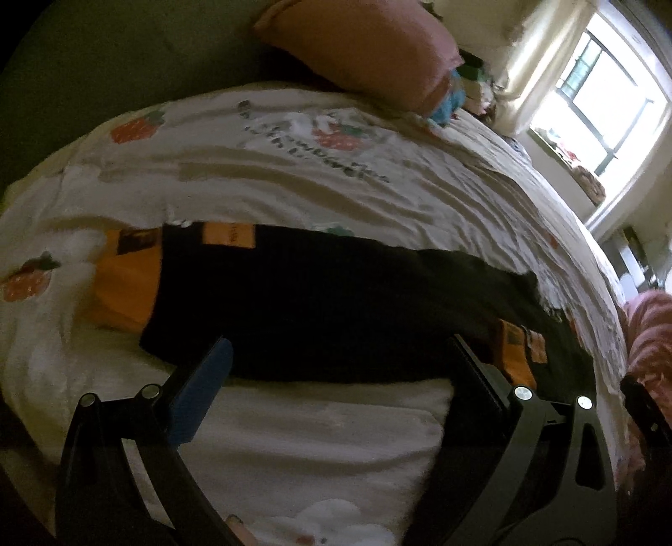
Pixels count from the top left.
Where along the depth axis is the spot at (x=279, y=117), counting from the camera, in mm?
From the lens, the spot at (x=279, y=117) is about 342 mm away.
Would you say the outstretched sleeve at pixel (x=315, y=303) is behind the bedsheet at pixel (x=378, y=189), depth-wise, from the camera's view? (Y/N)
N
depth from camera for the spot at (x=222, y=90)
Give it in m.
The spot at (x=222, y=90) lies at roughly 0.382 m from the camera.
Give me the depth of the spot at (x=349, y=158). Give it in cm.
The range from the camera to the spot at (x=349, y=158) is 34.3 cm.
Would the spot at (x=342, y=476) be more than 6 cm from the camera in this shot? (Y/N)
Y
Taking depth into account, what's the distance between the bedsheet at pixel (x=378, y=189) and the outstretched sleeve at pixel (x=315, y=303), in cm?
The Euclidean distance from the bedsheet at pixel (x=378, y=189) to the outstretched sleeve at pixel (x=315, y=303) measures 19.4 cm.
